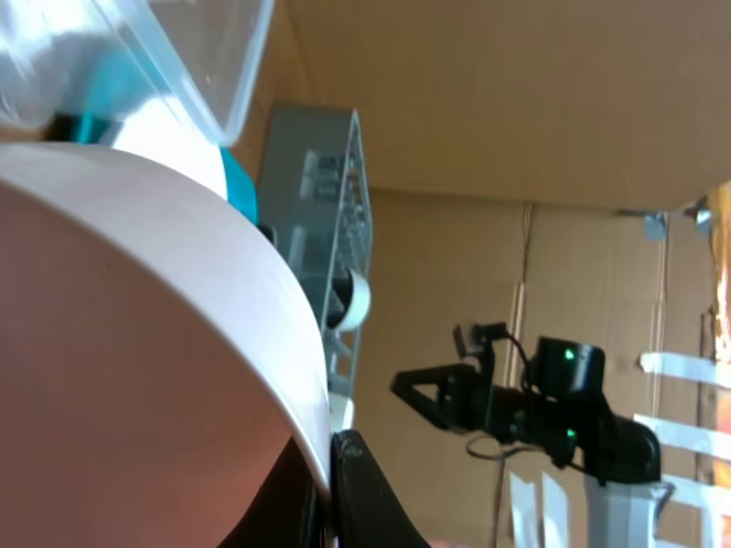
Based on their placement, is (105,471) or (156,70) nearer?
(105,471)

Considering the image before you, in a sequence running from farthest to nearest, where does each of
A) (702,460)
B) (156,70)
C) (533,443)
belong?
(702,460)
(533,443)
(156,70)

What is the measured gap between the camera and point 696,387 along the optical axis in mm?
1052

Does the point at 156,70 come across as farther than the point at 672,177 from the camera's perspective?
No

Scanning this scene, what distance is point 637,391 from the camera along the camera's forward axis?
1063mm

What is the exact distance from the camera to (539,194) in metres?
1.106

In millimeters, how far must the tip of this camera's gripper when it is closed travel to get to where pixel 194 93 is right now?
133

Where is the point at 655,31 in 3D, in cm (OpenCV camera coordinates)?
(33.6, -28.3, 59.9)

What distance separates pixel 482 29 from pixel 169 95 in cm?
56.1

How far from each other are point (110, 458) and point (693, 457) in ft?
3.927

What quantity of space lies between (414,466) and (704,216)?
2.703ft

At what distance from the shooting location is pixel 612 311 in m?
1.101

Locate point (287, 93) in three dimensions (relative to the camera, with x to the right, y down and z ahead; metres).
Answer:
(-0.106, -0.241, 0.654)

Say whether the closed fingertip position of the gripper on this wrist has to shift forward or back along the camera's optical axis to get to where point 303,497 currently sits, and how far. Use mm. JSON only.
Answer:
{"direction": "back", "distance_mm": 29}

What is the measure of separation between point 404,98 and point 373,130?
0.124 m

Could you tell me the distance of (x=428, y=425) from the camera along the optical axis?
112.2 cm

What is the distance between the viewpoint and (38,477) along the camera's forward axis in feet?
0.385

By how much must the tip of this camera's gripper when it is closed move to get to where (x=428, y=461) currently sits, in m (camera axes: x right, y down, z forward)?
(0.146, 0.382, 1.009)

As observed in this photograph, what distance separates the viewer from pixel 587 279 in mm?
1120

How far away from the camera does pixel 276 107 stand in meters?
0.605

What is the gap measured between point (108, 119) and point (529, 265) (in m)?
1.022

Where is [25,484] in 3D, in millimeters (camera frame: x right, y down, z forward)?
(-84, 52, 115)

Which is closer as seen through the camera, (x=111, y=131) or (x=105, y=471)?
(x=105, y=471)

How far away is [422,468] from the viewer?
1101mm

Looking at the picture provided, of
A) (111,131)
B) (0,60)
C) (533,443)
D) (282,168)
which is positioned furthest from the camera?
(282,168)

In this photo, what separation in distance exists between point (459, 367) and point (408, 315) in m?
0.600

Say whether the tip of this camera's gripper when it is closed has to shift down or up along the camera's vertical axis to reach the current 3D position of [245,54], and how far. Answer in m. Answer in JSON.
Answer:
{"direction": "up", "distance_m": 0.134}
